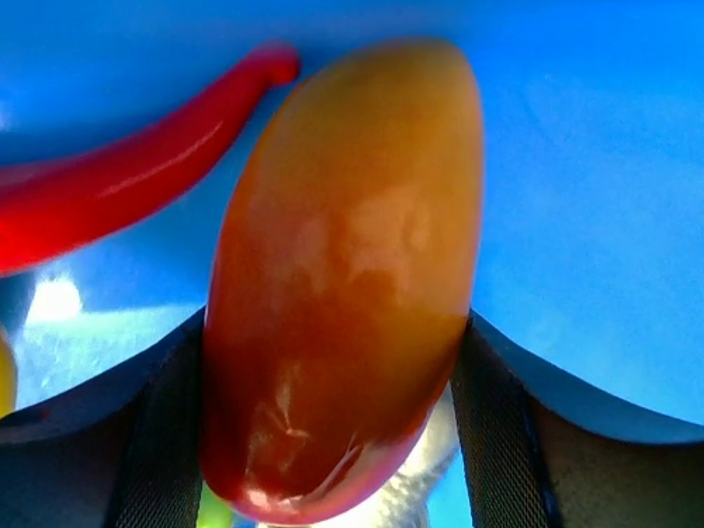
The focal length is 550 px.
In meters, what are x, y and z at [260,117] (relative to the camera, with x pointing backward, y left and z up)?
(-0.133, 0.023, 0.036)

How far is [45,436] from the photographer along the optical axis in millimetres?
62

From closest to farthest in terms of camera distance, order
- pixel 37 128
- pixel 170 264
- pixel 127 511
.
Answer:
pixel 127 511
pixel 37 128
pixel 170 264

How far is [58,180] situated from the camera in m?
0.111

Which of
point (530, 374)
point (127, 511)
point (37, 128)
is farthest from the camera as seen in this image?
point (37, 128)

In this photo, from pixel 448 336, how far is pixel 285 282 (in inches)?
1.45

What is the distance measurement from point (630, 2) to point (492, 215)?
62 millimetres

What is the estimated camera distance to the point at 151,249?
0.467 feet

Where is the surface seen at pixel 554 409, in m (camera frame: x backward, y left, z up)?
(-0.079, -0.029, -0.021)

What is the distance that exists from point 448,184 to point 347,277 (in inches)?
1.13

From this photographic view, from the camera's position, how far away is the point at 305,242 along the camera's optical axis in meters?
0.099

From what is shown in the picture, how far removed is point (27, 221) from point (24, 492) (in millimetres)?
74

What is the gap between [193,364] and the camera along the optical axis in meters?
0.101

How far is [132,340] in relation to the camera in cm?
15.3

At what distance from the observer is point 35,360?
0.482ft

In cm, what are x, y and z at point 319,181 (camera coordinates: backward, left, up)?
(-10.0, 0.6, 1.5)

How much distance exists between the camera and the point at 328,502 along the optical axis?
0.109m

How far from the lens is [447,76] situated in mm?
113

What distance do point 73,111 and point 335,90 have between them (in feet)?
0.194

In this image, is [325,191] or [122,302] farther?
[122,302]

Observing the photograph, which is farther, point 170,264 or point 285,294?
point 170,264

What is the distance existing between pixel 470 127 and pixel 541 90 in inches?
1.30

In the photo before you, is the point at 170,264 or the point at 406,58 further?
the point at 170,264
